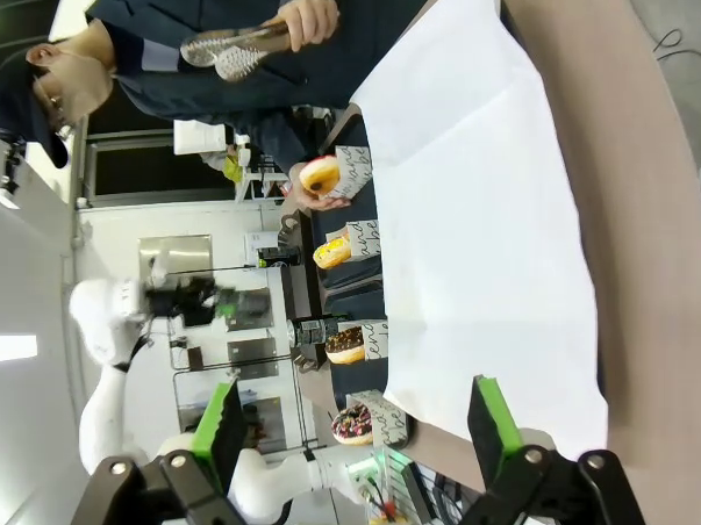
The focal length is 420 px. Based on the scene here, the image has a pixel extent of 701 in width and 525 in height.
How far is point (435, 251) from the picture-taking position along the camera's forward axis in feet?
1.53

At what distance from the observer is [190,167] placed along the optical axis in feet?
13.36

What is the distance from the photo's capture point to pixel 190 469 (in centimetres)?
8.6

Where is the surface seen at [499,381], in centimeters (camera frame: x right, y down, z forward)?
(14.2, 11.3, 37.3)

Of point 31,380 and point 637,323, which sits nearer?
point 637,323

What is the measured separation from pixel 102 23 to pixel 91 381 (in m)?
3.79

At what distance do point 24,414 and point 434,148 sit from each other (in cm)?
336.0

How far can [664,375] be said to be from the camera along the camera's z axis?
0.23 metres

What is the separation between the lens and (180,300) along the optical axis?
2.523 ft

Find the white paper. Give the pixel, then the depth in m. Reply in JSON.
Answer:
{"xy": [483, 211], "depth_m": 0.389}

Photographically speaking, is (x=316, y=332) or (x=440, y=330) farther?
(x=316, y=332)

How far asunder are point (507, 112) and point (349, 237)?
31.1 centimetres

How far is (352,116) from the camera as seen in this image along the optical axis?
2.293 ft

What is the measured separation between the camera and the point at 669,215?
22.1 centimetres

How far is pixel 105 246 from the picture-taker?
3.66 metres

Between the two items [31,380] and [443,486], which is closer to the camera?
[443,486]

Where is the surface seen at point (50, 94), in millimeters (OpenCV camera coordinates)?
(-483, -274, 519)
